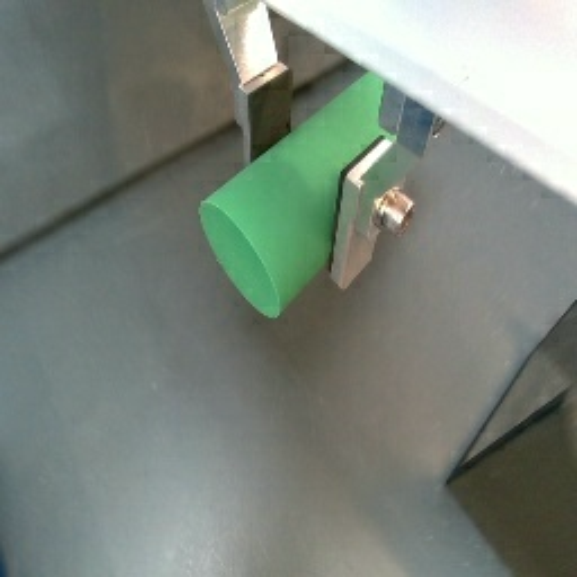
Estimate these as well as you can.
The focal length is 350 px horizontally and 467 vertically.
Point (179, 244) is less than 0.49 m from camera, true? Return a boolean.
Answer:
True
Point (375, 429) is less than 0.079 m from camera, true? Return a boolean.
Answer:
False
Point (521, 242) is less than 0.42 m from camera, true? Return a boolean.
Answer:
True
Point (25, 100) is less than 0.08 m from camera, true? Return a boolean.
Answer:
False
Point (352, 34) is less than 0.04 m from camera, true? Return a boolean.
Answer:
False
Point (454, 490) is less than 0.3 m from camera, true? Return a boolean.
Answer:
True
